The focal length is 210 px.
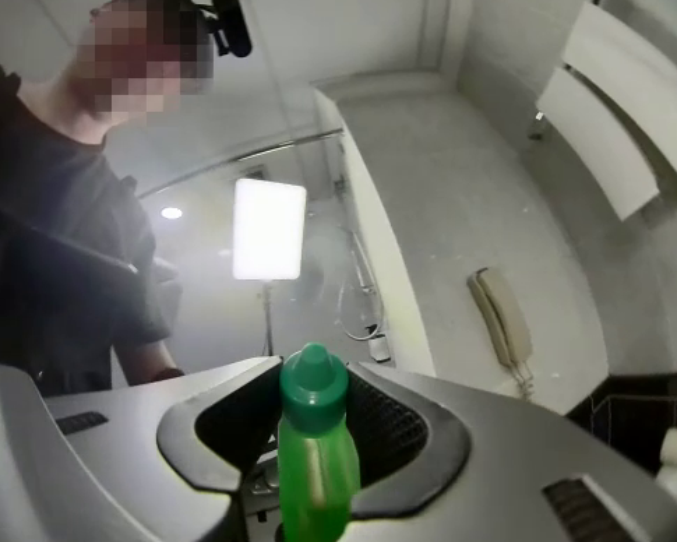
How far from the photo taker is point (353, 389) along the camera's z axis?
9.6 centimetres

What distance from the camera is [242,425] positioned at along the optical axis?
6.8 cm

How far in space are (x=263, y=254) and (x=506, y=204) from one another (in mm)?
861

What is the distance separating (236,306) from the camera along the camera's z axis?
3.815ft

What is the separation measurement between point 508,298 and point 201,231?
1688 mm

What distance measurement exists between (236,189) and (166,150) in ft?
1.637

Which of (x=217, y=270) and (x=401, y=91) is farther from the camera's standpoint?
(x=217, y=270)

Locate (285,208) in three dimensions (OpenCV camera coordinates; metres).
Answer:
(-0.217, -0.255, 0.823)

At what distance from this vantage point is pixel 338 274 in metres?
1.051

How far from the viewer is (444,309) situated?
0.461 metres

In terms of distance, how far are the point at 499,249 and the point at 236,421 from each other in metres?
0.631

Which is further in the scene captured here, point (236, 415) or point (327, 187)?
point (327, 187)

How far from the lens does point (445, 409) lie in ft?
0.189

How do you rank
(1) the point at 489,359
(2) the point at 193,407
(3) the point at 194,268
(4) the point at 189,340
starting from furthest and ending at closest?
(3) the point at 194,268 > (4) the point at 189,340 > (1) the point at 489,359 > (2) the point at 193,407

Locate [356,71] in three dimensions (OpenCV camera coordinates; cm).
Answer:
(9.5, -80.3, 64.9)

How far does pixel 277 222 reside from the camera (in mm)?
819

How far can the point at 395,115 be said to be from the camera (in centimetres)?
66.0

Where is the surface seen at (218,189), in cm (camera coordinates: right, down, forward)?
(-70.9, -48.0, 107.2)

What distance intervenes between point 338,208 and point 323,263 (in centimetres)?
33.5

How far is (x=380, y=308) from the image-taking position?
3.008 feet

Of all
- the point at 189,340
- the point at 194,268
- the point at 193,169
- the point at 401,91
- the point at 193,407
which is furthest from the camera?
the point at 194,268

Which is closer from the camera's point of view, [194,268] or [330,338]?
[330,338]

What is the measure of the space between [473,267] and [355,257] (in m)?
0.631
